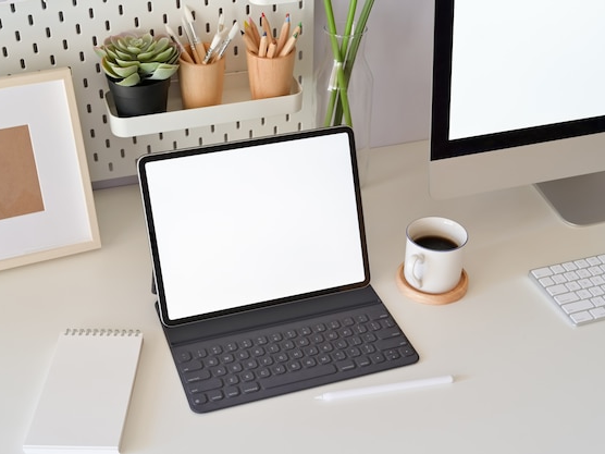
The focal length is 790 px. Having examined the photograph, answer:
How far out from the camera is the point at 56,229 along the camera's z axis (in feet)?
3.44

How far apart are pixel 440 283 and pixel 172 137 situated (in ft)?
1.53

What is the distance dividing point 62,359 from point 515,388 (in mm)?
509

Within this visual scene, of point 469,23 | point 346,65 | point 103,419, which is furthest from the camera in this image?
point 346,65

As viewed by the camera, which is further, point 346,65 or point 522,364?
point 346,65

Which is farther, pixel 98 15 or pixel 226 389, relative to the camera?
pixel 98 15

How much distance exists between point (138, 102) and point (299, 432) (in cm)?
48

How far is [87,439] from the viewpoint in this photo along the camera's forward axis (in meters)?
0.79

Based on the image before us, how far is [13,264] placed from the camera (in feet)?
3.37

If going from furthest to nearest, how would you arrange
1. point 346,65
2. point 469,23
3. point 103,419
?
point 346,65
point 469,23
point 103,419

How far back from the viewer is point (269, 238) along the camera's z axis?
971 millimetres

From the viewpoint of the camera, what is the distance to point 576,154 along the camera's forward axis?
110cm

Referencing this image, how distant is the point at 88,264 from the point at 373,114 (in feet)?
1.80

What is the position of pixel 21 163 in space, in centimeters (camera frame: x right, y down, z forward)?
(-36, -8, 101)

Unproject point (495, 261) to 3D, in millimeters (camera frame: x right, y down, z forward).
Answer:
(265, 48, 1085)

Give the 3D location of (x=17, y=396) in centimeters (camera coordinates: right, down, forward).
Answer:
(-31, 18, 85)

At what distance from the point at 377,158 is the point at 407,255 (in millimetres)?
351

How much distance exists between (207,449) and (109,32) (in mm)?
596

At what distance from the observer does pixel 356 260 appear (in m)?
1.01

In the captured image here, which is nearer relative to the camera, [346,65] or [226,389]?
[226,389]

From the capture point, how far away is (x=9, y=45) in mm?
1036

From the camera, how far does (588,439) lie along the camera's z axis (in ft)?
2.69

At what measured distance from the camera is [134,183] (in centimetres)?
123
